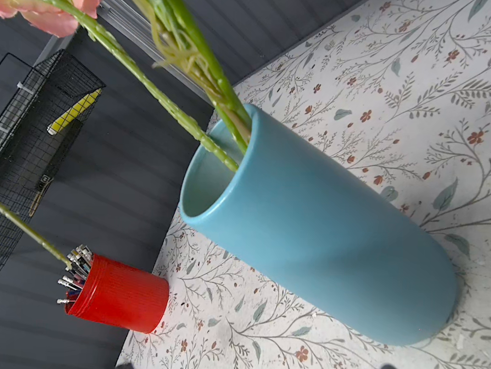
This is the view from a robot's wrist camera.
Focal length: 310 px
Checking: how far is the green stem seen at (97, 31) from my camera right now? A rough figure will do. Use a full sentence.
Relative to the camera, the green stem seen at (97, 31) sits at a depth of 17 cm.
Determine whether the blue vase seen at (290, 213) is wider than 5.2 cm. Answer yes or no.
yes
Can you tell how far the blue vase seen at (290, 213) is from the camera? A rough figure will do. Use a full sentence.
From the viewpoint of this photo, the blue vase seen at (290, 213) is 15 cm away.
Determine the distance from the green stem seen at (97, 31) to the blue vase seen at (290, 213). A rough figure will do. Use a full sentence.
The distance of the green stem seen at (97, 31) from the blue vase seen at (290, 213) is about 14 cm.
